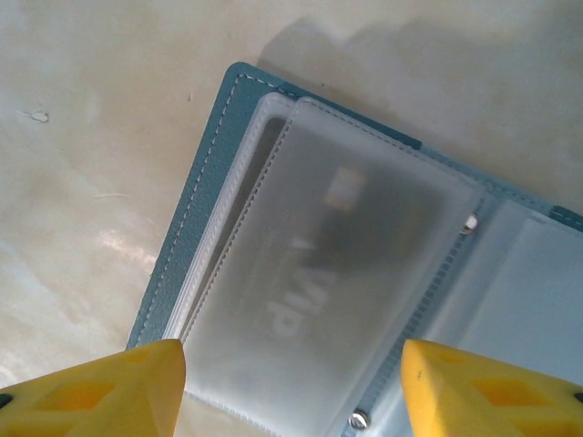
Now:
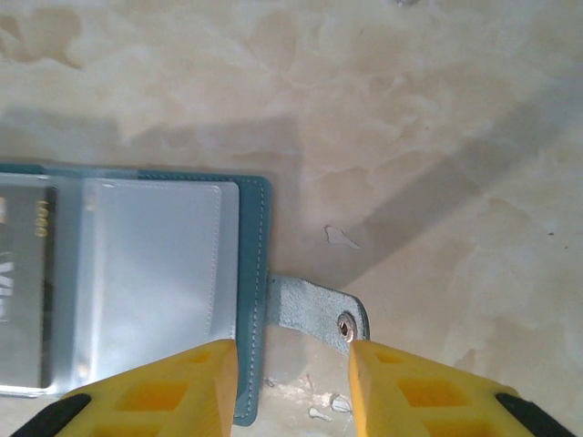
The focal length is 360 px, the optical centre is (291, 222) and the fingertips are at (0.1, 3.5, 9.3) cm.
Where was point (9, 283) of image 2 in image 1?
[322, 298]
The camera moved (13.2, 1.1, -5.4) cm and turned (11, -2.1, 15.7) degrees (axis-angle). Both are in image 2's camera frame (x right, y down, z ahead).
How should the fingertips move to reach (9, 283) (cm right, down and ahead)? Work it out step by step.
Match in image 1: (322, 298)
Lens distortion: small
Corrected for the turn = (322, 298) rotated by (-11, 2.1, -15.7) degrees = (368, 360)
Shift in x = 368 − 9 = 359 px
Pixels from centre = 368 − 291 = 77 px
Depth = (focal length × move right − pixels from centre × move ahead) / shift = (360 × 13.2 − 77 × (-5.4)) / 359 = (4752 − (-415.8)) / 359 = 5167.8 / 359 = 14.4 cm
Right of the camera ≈ -11.5 cm
Down from the camera ≈ 2.5 cm
From the fingertips = (right, down, depth) − fingertips = (-11.5, 2.5, 14.4) − (0.1, 3.5, 9.3) = (-11.6, -1.0, 5.1) cm
Would the fingertips close on that exact spot? no
